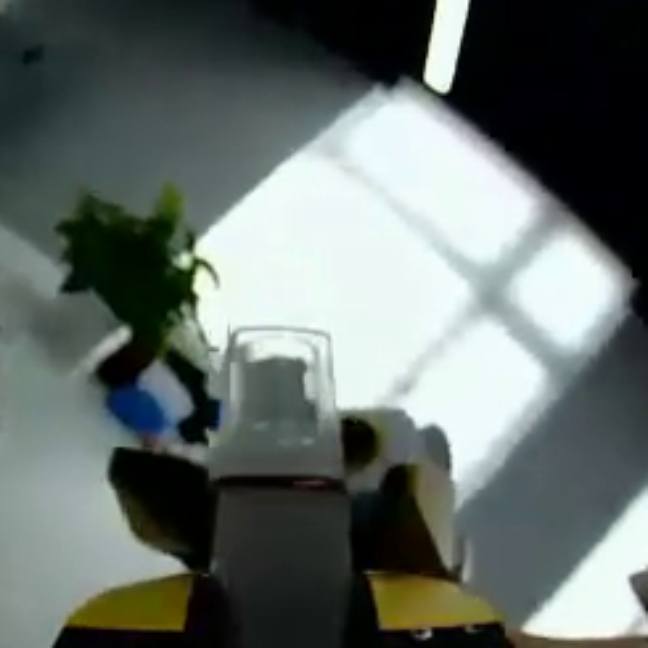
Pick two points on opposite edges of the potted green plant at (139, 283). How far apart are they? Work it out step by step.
True span ≈ 33.2 cm
Edges: (106, 201), (165, 346)
Apparent span = √((165 - 106)² + (346 - 201)²) = 157 px
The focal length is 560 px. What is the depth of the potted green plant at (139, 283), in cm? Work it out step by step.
Depth = focal length · true span / apparent span = 560 · 33.2 / 157 = 118.4 cm
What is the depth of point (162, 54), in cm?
282.0
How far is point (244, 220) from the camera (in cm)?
265.4
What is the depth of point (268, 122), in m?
2.738
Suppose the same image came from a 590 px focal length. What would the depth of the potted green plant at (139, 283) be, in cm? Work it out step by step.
Depth = focal length · true span / apparent span = 590 · 33.2 / 157 = 124.8 cm
